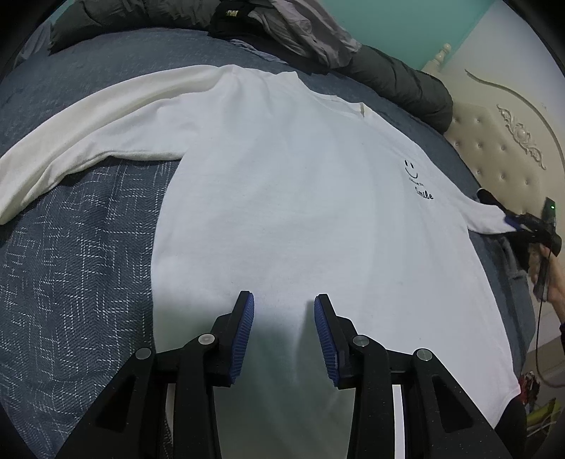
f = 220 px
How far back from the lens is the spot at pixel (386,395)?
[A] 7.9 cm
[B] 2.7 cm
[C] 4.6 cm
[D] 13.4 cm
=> [C] 4.6 cm
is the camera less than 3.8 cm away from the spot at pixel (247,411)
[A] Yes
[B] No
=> [B] No
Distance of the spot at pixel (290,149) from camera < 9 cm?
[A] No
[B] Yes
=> [A] No
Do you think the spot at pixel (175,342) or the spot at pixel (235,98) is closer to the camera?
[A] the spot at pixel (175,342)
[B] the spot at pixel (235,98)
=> [A] the spot at pixel (175,342)
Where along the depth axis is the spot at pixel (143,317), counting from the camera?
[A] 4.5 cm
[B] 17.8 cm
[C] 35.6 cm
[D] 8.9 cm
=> [D] 8.9 cm
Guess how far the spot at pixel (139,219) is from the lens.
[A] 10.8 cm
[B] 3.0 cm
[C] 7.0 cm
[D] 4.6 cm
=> [A] 10.8 cm
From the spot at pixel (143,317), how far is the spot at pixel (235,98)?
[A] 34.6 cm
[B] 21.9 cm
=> [B] 21.9 cm
